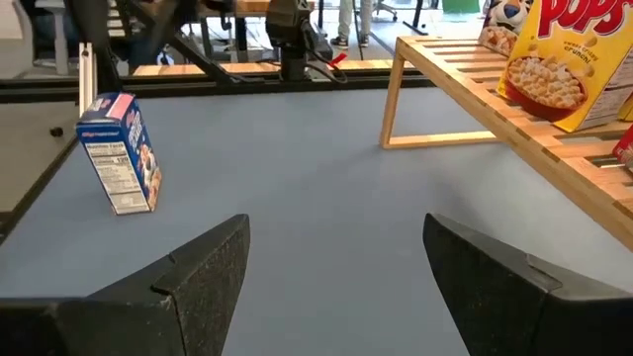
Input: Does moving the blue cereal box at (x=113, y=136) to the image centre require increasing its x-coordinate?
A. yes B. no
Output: A
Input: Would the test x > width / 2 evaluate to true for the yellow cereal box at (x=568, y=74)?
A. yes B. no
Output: A
